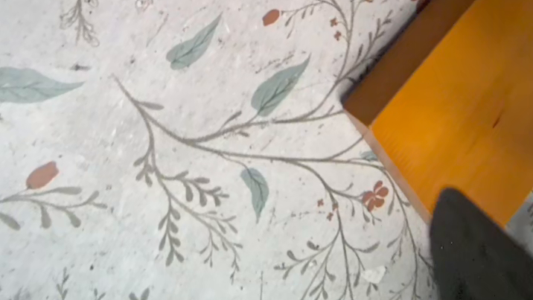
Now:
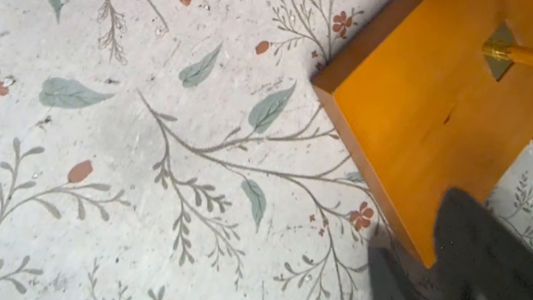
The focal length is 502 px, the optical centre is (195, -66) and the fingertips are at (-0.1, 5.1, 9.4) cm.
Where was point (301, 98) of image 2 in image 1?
[314, 74]
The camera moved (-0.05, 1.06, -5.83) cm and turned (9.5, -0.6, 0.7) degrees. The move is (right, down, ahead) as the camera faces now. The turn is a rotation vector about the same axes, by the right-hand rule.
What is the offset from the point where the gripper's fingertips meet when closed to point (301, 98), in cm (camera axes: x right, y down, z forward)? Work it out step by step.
In image 1: (314, 74)
Lens distortion: small
With the camera's turn undone = (314, 74) rotated by (-9.5, 0.6, -0.7) degrees = (330, 168)
Disparity in y = 168 - 98 = 70 px
Pixels from centre = 168 - (-66) = 234 px
Depth = (focal length × move down - pixels from centre × move ahead) / disparity = (502 × 1.06 - 234 × (-5.83)) / 70 = (532.12 - (-1364.22)) / 70 = 1896.34 / 70 = 27.1 cm
Right of the camera ≈ 5.7 cm
Down from the camera ≈ 8.3 cm
From the fingertips = (right, down, depth) - fingertips = (5.7, 8.3, 27.1) - (-0.1, 5.1, 9.4) = (5.8, 3.2, 17.7) cm
Would the fingertips close on that exact spot? no
